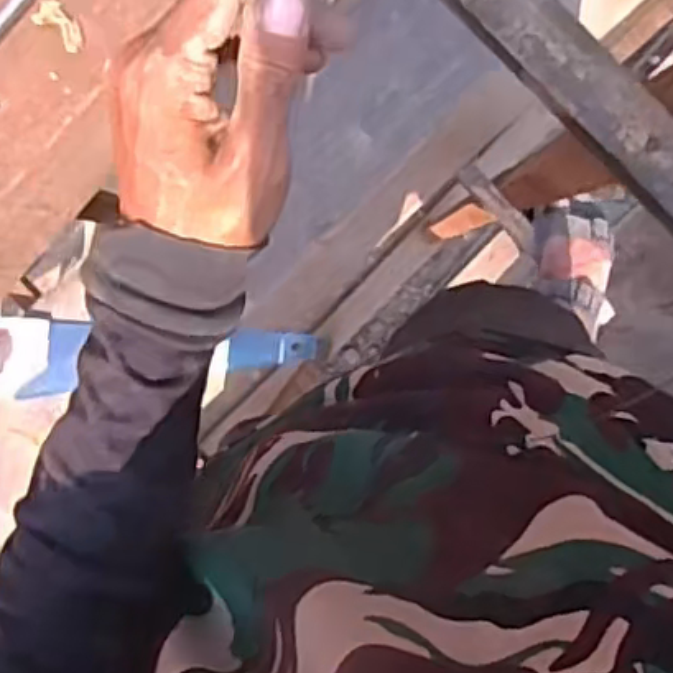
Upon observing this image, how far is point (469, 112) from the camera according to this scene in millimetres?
1330

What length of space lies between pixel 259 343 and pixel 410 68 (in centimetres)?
44.9

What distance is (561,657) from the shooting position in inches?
10.17

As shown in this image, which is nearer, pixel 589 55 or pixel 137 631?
pixel 137 631

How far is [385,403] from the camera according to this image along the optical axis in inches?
20.52

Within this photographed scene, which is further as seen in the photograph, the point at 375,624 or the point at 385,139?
the point at 385,139

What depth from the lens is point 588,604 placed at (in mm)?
272

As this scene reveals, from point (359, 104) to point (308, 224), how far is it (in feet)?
0.608

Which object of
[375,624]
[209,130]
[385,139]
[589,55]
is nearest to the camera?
[375,624]

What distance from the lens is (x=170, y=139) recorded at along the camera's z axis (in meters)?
0.309

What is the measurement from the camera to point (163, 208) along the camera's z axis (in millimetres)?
318

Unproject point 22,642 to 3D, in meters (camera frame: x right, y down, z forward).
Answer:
(-0.121, 0.118, 0.357)

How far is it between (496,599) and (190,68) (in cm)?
20.2

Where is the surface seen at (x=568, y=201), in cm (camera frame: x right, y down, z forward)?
(32.9, -19.1, 129.7)

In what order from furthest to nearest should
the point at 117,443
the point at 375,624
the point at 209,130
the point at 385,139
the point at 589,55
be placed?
the point at 385,139
the point at 589,55
the point at 117,443
the point at 209,130
the point at 375,624

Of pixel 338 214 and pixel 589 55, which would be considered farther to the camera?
pixel 338 214

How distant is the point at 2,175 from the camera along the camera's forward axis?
491mm

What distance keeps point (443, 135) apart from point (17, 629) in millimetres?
1106

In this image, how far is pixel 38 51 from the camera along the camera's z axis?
0.487 m

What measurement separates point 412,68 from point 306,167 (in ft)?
0.672

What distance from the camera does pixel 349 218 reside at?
4.420 ft

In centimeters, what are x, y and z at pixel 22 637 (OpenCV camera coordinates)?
(-12.2, 11.7, 35.8)

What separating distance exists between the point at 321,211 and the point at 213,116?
1.020m
